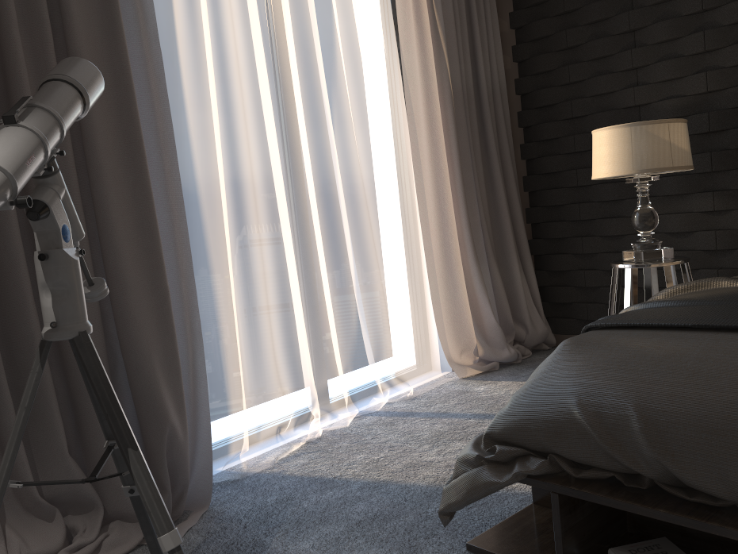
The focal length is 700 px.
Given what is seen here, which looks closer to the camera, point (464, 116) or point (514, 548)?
point (514, 548)

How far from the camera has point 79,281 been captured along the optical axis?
64.2 inches

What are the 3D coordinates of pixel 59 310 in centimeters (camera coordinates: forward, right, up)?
(160, -67, -7)

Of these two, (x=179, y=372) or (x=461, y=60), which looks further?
(x=461, y=60)

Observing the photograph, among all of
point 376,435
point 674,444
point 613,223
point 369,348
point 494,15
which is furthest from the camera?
point 494,15

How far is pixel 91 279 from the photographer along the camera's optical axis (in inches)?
70.4

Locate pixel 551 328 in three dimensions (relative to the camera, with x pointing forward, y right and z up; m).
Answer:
(4.30, 1.14, -0.32)

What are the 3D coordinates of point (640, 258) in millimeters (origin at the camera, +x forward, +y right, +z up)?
(3138, 1261, 87)

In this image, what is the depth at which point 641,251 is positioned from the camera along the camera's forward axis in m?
3.14

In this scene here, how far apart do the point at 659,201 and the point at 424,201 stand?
4.16 feet

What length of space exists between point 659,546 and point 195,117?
2.13 metres

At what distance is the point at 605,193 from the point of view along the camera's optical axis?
3863mm

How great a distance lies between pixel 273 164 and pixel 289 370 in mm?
870

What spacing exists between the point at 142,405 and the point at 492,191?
2544 millimetres

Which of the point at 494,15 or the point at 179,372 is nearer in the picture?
the point at 179,372

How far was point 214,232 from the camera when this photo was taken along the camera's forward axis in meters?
2.72

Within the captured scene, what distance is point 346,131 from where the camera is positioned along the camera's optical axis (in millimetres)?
3303

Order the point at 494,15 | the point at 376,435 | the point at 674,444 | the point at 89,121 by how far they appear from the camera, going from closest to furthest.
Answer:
the point at 674,444 < the point at 89,121 < the point at 376,435 < the point at 494,15

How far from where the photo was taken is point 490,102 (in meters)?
4.21

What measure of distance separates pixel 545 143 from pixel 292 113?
1.82 metres

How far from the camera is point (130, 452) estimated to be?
61.9 inches

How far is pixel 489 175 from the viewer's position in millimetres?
4151

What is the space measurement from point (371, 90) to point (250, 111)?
0.84 meters
